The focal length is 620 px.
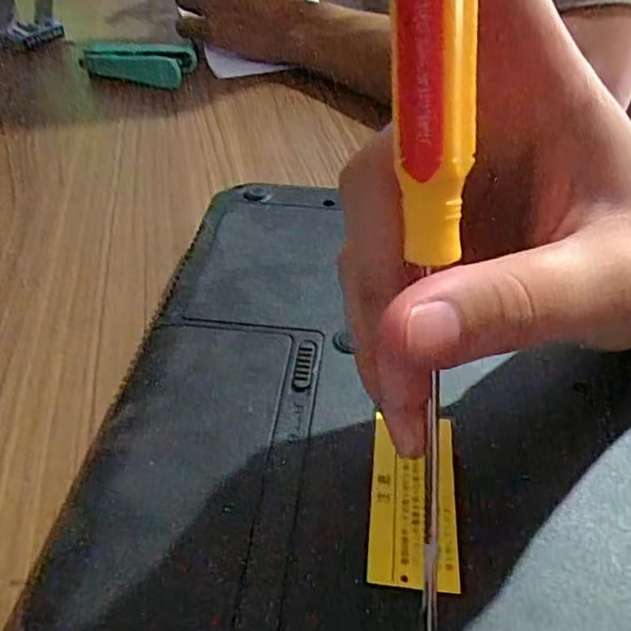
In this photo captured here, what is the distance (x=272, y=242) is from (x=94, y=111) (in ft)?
0.947

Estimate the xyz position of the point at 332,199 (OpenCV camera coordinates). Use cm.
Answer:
(0.9, -5.9, 31.9)

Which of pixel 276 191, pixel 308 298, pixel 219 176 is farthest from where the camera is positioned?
pixel 219 176

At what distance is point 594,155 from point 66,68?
0.537 m

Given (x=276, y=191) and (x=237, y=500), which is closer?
(x=237, y=500)

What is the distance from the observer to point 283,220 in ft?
0.983

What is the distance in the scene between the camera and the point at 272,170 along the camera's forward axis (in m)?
0.424

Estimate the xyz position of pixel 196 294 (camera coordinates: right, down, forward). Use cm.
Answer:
(-5.0, -0.9, 26.0)

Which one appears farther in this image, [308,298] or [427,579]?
[308,298]

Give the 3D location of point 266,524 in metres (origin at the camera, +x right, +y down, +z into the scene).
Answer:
(-0.014, 0.061, 0.182)

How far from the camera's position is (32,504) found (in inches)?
8.82

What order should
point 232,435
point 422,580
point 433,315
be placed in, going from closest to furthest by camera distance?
point 433,315 → point 422,580 → point 232,435

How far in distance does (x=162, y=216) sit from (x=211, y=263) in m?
0.109

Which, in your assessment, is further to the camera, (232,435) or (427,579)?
(232,435)

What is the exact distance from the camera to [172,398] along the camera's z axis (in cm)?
21.7

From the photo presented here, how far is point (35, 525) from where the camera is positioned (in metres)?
0.219

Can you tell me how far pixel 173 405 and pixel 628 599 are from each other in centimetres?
14.7

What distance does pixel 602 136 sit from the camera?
133 millimetres

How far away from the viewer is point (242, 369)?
0.746 feet

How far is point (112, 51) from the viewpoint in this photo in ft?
1.731

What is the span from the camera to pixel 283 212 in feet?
1.001

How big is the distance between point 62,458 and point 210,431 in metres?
0.073

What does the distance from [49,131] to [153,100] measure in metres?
0.085
